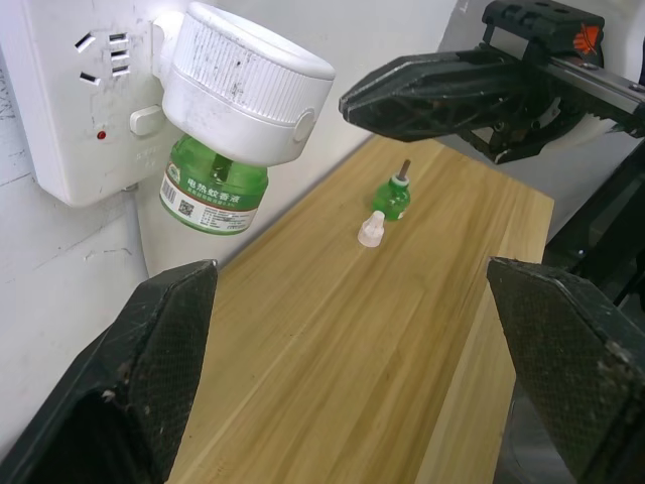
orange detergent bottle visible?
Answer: no
Compute the depth of point [632, 335] in camera coordinates. Give it in centimetres. Number only.
Answer: 6.3
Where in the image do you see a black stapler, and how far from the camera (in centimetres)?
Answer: not visible
